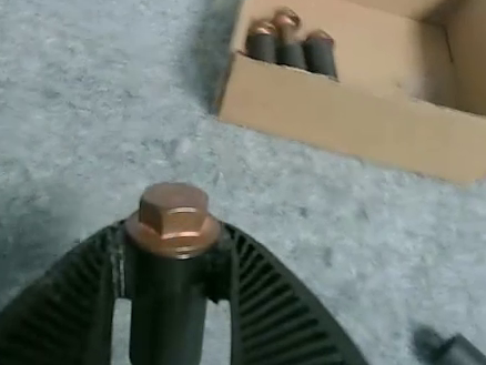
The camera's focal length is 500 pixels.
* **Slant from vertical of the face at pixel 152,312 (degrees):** 19°
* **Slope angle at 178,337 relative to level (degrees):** 65°
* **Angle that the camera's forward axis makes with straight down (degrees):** 37°
